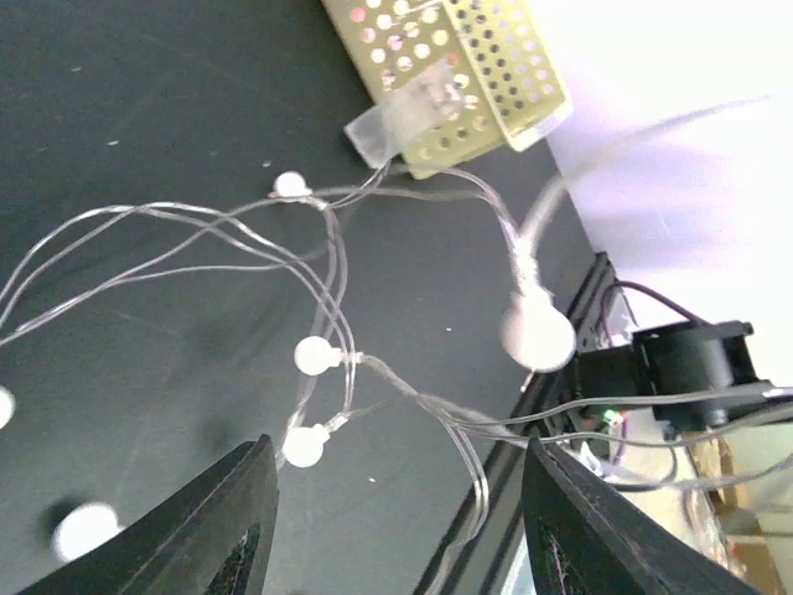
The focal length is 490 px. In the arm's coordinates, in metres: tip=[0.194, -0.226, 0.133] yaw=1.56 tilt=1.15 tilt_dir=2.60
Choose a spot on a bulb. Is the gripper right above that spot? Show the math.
Bulb: pixel (89, 526)
Spot straight below the gripper: (135, 496)
Error right in the image ≈ -0.013 m
Error up in the image ≈ -0.010 m
Image right, in the arm's axes = (cos(yaw), sin(yaw)) = (cos(1.56), sin(1.56)) = (0.011, 1.000)
Image up, in the arm's axes = (-sin(yaw), cos(yaw)) = (-1.000, 0.011)
Move = error right * image right + error up * image up = -0.013 * (0.011, 1.000) + (-0.010) * (-1.000, 0.011) = (0.010, -0.013) m
New position = tip + move = (0.194, -0.226) + (0.010, -0.013) = (0.204, -0.239) m
Length of the move = sqrt(0.010^2 + (-0.013)^2) = 0.016 m
Lined up (within 0.02 m)? 0.016 < 0.02, so yes
